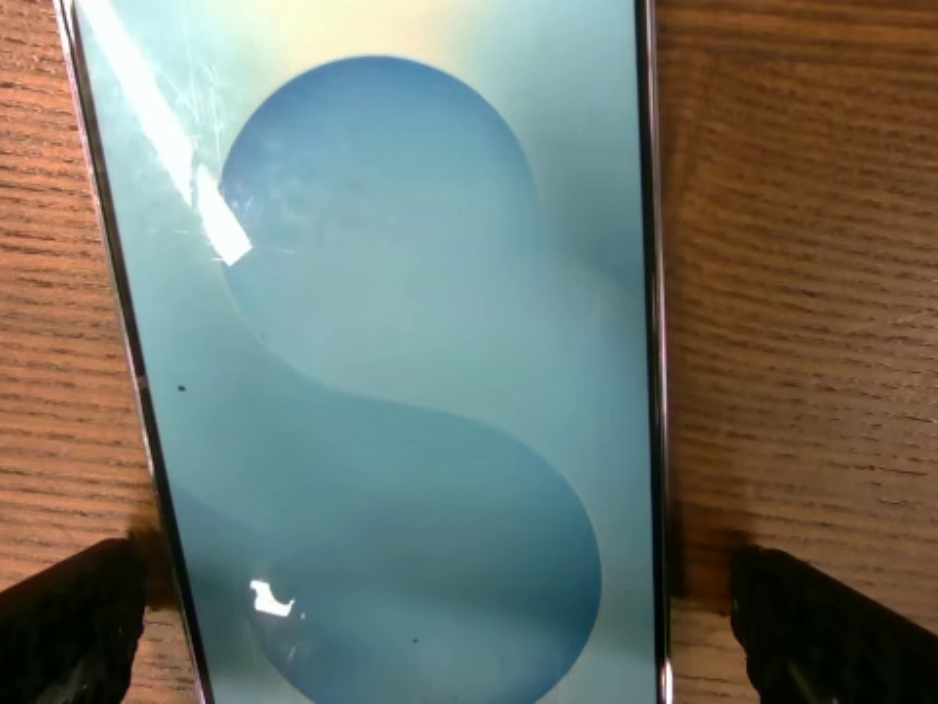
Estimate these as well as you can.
Operator: From the tips of the fingers, how far is it to the phone at (389,335)? I need it in centimetres. Reply in plain English.
Robot: 3.8 cm in a straight line.
